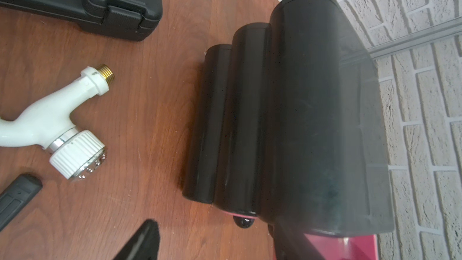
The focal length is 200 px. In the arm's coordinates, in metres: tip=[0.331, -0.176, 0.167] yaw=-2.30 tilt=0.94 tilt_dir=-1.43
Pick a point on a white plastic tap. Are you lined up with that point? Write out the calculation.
White plastic tap: at (41, 124)
Where the gripper would land if lowered straight down: (120, 184)
Gap right in the picture ≈ -0.070 m
Gap up in the picture ≈ 0.051 m
Picture right, in the arm's axes = (cos(yaw), sin(yaw)) = (cos(-2.30), sin(-2.30)) = (-0.666, -0.746)
Picture up, in the arm's axes = (-sin(yaw), cos(yaw)) = (0.746, -0.666)
Move = gap right × picture right + gap up × picture up = -0.070 × (-0.666, -0.746) + 0.051 × (0.746, -0.666) = (0.085, 0.018) m
New position = tip + move = (0.331, -0.176) + (0.085, 0.018) = (0.416, -0.158) m
Length of the move = √(0.085² + 0.018²) = 0.087 m
Lined up (within 0.02 m)? 0.087 ≥ 0.02, so no
